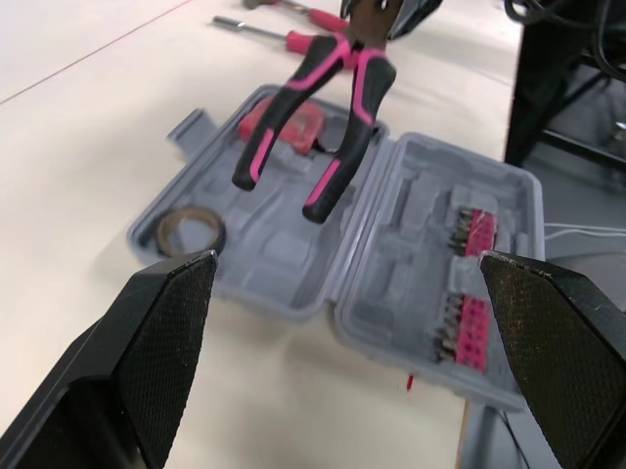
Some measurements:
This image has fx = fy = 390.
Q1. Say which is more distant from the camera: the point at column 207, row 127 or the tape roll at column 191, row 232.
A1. The point at column 207, row 127.

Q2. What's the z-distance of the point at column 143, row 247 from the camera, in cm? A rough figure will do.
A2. About 23 centimeters.

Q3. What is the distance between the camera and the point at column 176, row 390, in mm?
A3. About 74 millimeters.

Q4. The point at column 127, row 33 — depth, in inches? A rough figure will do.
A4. About 16 inches.

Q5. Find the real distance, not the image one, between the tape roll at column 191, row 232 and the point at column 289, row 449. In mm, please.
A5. About 138 millimeters.

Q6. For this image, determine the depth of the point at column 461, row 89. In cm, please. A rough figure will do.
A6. About 42 centimeters.

